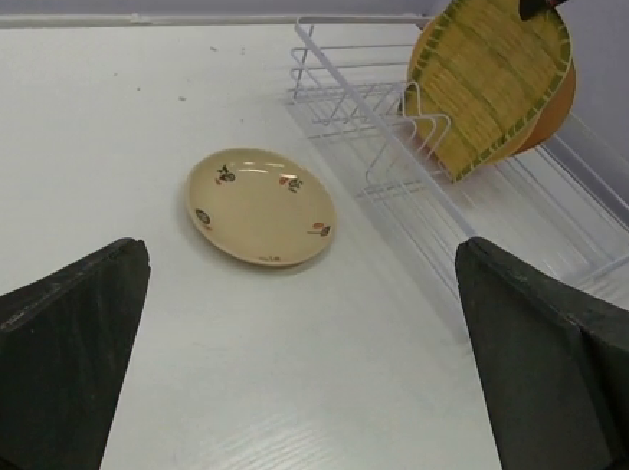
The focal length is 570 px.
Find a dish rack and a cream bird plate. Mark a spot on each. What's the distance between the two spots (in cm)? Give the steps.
Dish rack: pixel (564, 204), depth ≈ 76.1 cm
Cream bird plate: pixel (254, 201), depth ≈ 56.2 cm
Gap in the image plane ≈ 39.7 cm
Depth gap = 76.1 - 56.2 = 19.9 cm
Distance = √(gap in the image plane² + depth gap²) = √(39.7² + 19.9²) = 44.4 cm
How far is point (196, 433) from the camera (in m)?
0.39
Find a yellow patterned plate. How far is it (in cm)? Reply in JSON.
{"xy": [487, 68], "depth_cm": 61.3}
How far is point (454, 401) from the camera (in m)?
0.48
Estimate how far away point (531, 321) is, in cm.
9.8
